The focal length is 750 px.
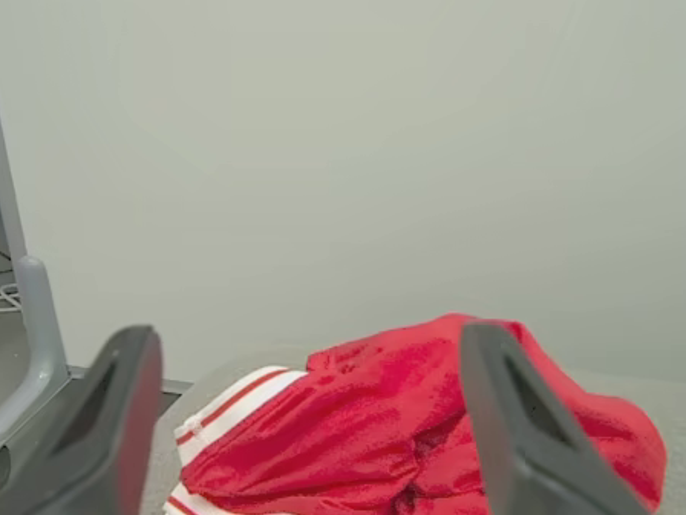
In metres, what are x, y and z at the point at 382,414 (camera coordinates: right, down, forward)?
(0.017, 0.070, 0.330)

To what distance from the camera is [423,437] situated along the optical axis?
33.7 cm

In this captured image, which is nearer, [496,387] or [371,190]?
[496,387]

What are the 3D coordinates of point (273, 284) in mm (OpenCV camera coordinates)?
(-84, 32, 896)

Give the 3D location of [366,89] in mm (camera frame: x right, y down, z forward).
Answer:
(24, -170, 775)

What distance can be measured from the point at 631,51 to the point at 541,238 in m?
0.201

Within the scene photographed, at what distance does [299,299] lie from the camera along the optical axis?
895mm

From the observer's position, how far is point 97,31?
81.9cm

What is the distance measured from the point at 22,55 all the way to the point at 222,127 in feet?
0.819

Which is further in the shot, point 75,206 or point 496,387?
point 75,206

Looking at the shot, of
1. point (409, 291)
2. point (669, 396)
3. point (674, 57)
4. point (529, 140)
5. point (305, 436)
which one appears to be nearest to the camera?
point (305, 436)

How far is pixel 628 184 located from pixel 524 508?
2.375 feet

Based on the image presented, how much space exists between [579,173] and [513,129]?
0.079 metres

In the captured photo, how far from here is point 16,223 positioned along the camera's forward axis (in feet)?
3.101

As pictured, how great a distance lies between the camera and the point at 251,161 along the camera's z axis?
838 millimetres

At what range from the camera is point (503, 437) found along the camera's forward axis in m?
0.085

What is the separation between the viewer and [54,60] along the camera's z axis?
0.845 metres

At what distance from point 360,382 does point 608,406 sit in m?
0.111

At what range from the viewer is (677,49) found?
2.265 ft

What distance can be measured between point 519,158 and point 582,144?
61 millimetres

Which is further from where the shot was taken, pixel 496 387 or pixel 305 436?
pixel 305 436

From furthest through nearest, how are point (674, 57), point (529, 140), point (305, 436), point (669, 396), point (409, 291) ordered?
point (409, 291)
point (529, 140)
point (674, 57)
point (669, 396)
point (305, 436)

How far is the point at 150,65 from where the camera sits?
821 mm
